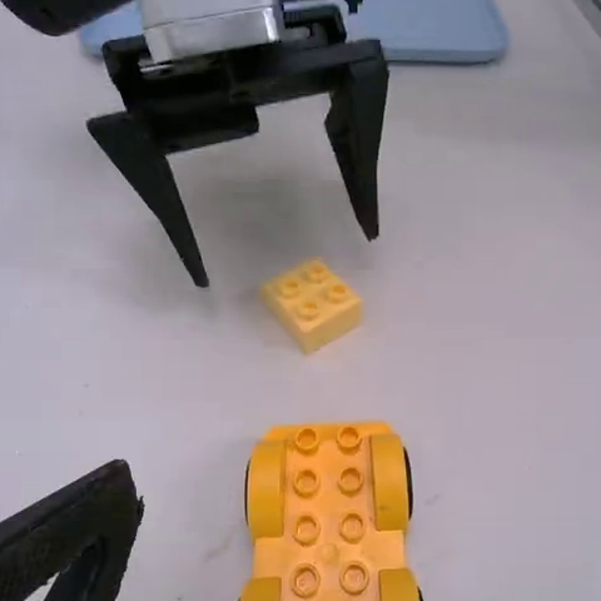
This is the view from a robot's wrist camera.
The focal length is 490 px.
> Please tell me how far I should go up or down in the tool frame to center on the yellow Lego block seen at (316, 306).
3.0 centimeters down
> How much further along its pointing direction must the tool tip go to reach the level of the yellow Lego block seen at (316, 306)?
Roughly 13.8 centimeters
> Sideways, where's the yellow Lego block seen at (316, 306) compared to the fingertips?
2.7 centimeters left
